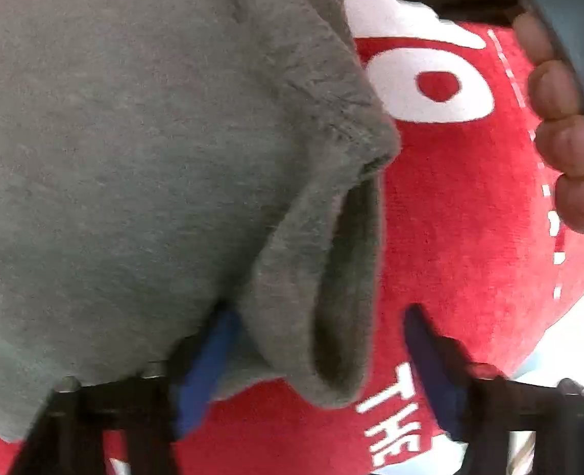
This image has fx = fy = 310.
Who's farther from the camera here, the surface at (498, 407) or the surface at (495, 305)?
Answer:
surface at (495, 305)
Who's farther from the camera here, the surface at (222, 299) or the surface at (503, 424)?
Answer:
surface at (222, 299)
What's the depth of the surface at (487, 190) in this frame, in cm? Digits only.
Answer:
15.6
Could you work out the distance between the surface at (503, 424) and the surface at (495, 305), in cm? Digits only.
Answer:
13.0
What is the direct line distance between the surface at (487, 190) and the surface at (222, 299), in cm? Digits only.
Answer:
15.4
